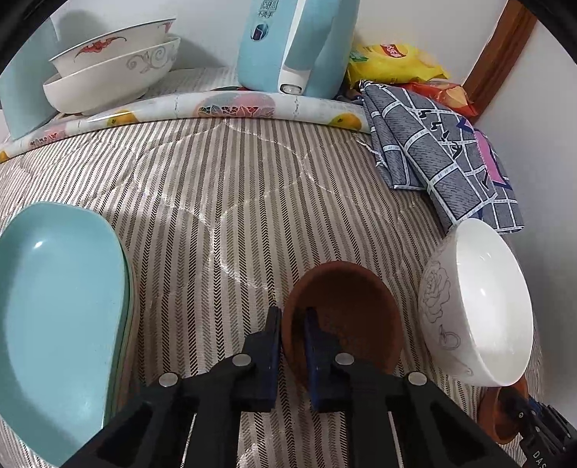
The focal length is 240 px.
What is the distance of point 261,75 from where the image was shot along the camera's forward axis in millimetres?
236

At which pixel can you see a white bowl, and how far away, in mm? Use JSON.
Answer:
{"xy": [484, 305], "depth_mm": 142}

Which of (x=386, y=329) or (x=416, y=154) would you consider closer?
(x=386, y=329)

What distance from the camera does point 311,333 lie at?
0.094 meters

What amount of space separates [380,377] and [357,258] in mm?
106

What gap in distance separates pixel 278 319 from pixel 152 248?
0.094 meters

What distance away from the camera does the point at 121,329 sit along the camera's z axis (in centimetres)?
7.2

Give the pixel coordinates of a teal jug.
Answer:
[20, 98]

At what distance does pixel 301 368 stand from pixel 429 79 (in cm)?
41.3

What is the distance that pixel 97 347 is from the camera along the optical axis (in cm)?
6.3

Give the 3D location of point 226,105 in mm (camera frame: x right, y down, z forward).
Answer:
(-61, -129, 207)

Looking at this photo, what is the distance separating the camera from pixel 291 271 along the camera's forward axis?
0.149 m

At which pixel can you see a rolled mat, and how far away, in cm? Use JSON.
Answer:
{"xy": [217, 109], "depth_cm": 20.7}

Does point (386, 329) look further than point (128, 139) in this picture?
No

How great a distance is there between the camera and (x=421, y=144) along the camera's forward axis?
18.3 centimetres

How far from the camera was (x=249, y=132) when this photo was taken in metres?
0.219

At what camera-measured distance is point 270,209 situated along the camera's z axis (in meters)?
0.172

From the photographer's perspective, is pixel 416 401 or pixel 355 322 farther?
pixel 355 322

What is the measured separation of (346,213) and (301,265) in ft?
0.208

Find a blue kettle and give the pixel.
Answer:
(298, 36)

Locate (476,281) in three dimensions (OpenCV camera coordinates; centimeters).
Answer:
(15.3, 3.5, 14.6)
